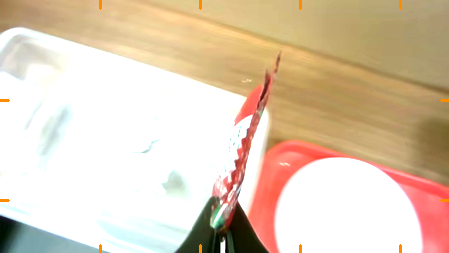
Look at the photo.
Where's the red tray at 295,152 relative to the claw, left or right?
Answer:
right
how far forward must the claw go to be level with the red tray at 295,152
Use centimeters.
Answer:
roughly 21.6 centimeters
